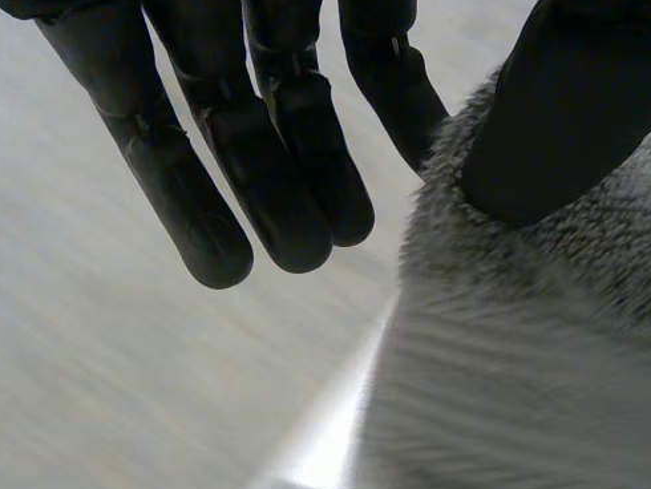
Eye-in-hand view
What depth would a depth sensor at the camera report for pixel (118, 425)? Tell me briefly.
=> Looking through the camera, pixel (118, 425) is about 53.9 cm away.
Estimate depth: pixel (166, 388). Tell me briefly.
=> Pixel (166, 388) lies at roughly 55.5 cm from the camera.
From where this photo was taken, how far away is pixel (185, 273)? Tell me briefly.
=> Seen from the camera, pixel (185, 273) lies at a depth of 57.3 cm.
Camera distance of pixel (13, 440)? Tell me briefly.
=> Pixel (13, 440) has a depth from the camera of 51.2 cm.
Pixel (496, 47) is how far from the camera? Tell me briefly.
=> The range from the camera to pixel (496, 47) is 71.8 cm.
Can you tell how far pixel (27, 371) is from the camera? Tell me briefly.
=> The range from the camera to pixel (27, 371) is 52.1 cm.
camera to pixel (56, 366) distance pls
Tell me briefly.
=> From where the picture was taken, pixel (56, 366) is about 52.9 cm away.
